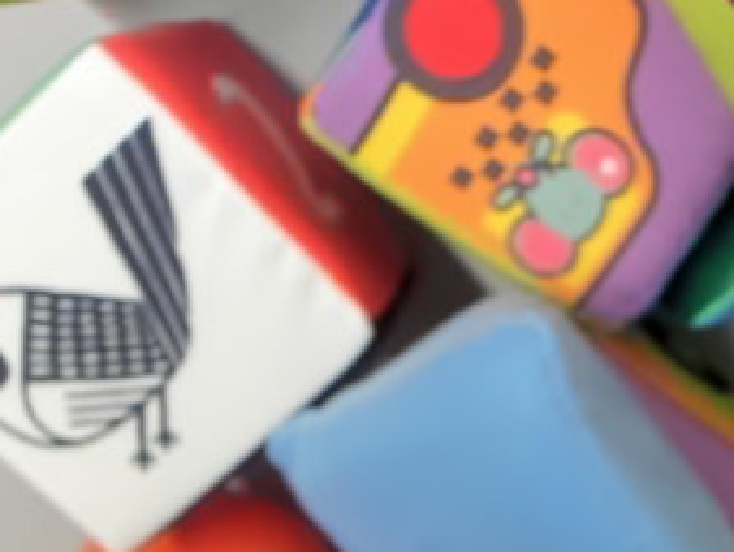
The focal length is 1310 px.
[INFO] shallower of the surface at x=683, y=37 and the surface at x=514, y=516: The surface at x=514, y=516
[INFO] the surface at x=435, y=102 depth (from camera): 0.26 m
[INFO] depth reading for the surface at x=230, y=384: 0.28 m
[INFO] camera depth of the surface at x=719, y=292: 0.26 m
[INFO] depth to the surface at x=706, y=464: 0.27 m
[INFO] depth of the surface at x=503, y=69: 0.25 m
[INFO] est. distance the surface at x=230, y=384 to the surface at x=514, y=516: 0.09 m
